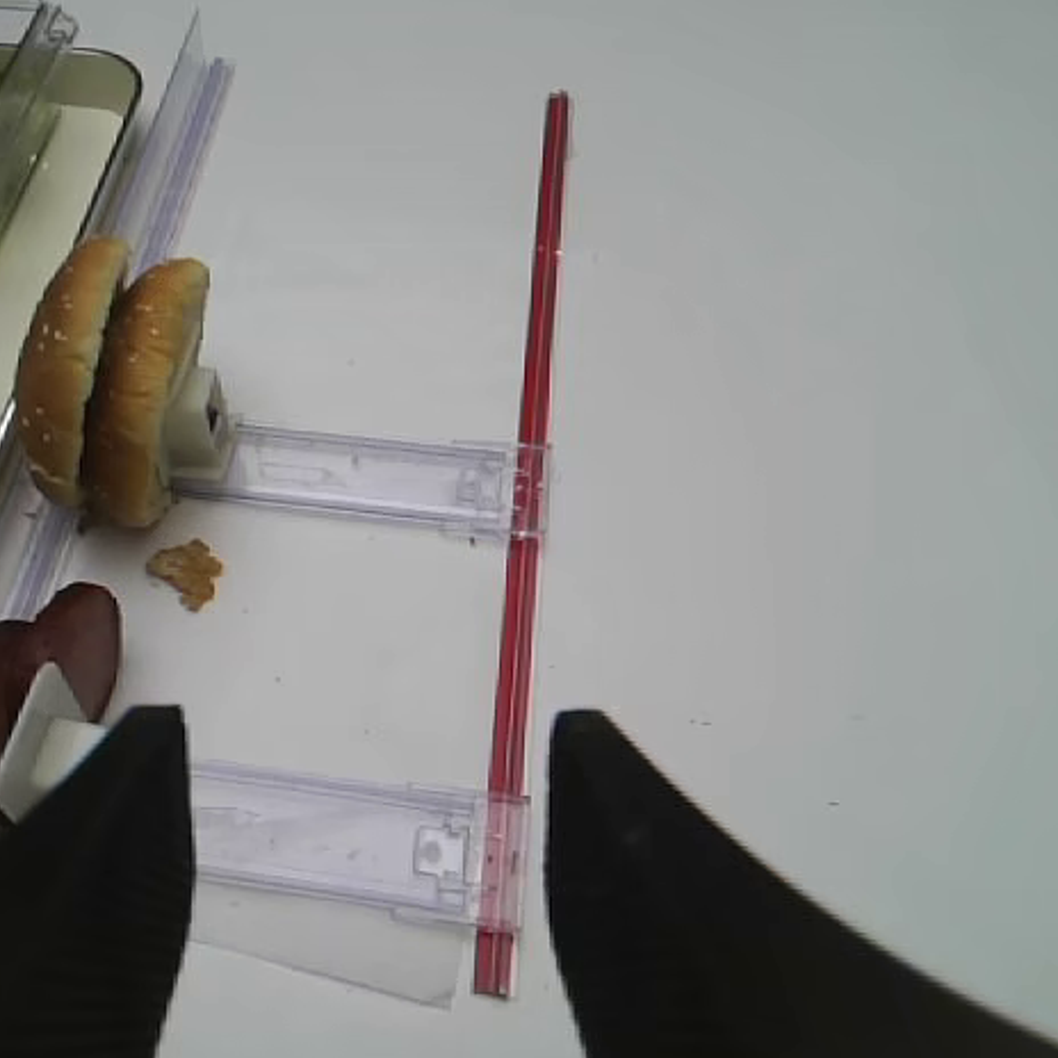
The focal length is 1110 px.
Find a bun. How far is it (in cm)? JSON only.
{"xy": [62, 345], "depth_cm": 32.0}
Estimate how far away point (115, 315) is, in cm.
34.9
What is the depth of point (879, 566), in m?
0.380
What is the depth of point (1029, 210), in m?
0.477
